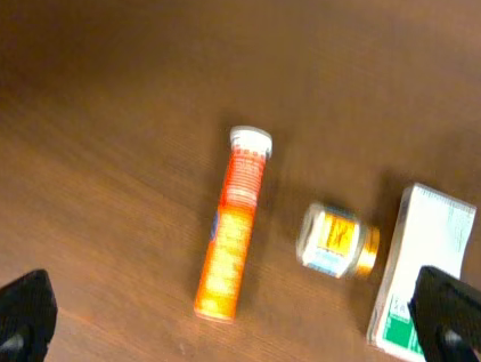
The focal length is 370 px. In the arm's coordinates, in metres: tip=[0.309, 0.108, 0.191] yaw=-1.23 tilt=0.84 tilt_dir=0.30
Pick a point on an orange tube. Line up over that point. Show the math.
Orange tube: pixel (235, 225)
Where the gripper would land: (224, 301)
Error right in the picture ≈ 0.006 m
Error up in the picture ≈ 0.051 m
Picture right, in the arm's axes = (cos(yaw), sin(yaw)) = (cos(-1.23), sin(-1.23)) = (0.334, -0.942)
Picture up, in the arm's axes = (-sin(yaw), cos(yaw)) = (0.942, 0.334)
Move = error right · picture right + error up · picture up = 0.006 · (0.334, -0.942) + 0.051 · (0.942, 0.334) = (0.050, 0.011) m
Goal = tip + move = (0.309, 0.108) + (0.050, 0.011) = (0.359, 0.119) m
Length of the move = √(0.050² + 0.011²) = 0.051 m
Already lined up (within 0.02 m)? 0.051 ≥ 0.02, so no
